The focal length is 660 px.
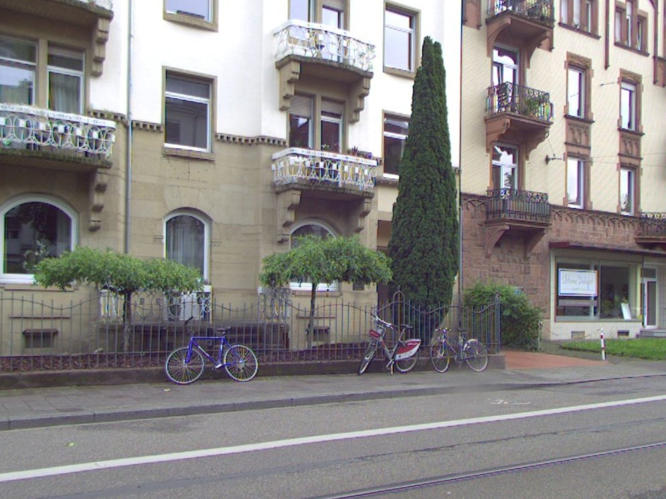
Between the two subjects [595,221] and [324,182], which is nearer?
[324,182]

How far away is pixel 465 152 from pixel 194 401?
56.2 ft

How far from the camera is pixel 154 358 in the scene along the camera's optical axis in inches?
429

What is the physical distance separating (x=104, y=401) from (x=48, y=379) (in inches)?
84.1

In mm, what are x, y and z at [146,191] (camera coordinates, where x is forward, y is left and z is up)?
(17235, 4915, 1459)

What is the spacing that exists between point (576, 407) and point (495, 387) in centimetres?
217

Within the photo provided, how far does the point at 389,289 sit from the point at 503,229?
415 inches

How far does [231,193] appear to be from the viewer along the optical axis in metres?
18.6

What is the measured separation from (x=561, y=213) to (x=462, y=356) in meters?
13.8

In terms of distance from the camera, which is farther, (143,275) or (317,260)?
(317,260)

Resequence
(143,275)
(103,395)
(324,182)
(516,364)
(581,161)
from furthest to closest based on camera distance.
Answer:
(581,161)
(324,182)
(516,364)
(143,275)
(103,395)

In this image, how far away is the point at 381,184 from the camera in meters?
21.3

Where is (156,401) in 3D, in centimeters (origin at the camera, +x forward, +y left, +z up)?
(857, 235, -194)

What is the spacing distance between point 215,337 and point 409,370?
13.7 ft

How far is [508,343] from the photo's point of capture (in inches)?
811

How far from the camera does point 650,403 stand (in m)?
9.68

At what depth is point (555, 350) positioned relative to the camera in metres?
18.6

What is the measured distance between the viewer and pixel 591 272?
111ft

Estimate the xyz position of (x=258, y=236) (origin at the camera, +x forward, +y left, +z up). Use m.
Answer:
(18.63, 2.13, 0.34)

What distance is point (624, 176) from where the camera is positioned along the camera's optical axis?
29.8m

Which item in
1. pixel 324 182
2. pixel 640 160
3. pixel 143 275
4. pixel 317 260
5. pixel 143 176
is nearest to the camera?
pixel 143 275

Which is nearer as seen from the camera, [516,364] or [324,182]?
[516,364]

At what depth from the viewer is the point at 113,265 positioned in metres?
12.0
